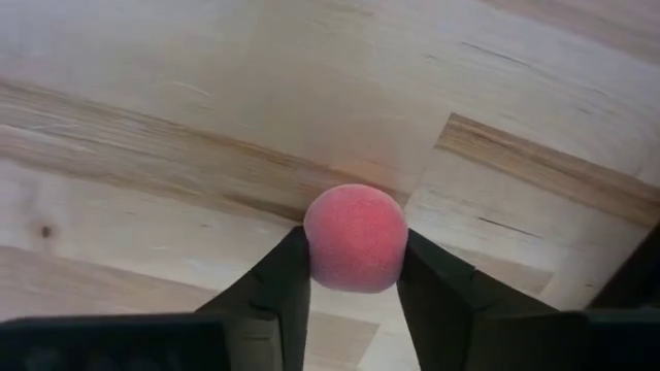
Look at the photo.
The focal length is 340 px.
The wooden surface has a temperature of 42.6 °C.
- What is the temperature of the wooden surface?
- 42.6 °C
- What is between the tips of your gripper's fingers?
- A round pink object
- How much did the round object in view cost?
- Can't tell from the photo
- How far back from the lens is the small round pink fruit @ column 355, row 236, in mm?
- 88 millimeters
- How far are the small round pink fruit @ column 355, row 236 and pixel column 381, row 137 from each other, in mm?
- 32 millimeters
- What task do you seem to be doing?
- Gripping a small round object
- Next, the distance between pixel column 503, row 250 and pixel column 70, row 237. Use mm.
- 150 millimeters
